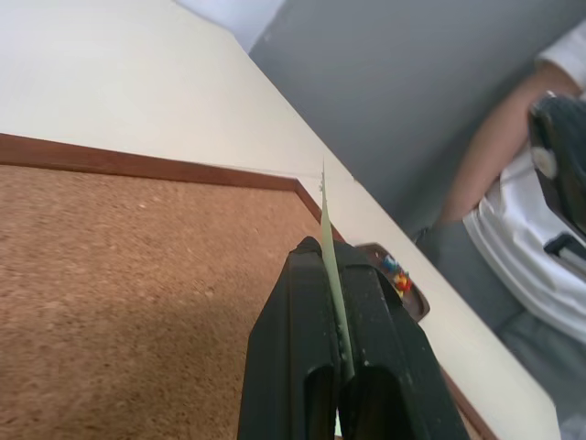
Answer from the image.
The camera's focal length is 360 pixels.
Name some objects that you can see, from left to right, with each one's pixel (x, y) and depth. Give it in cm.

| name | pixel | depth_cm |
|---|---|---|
| brown cork board | [133, 289] | 14.9 |
| small brown tray | [414, 301] | 36.6 |

